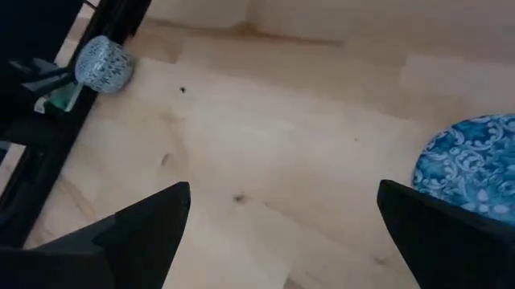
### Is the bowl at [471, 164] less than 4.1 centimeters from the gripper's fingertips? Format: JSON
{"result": false}

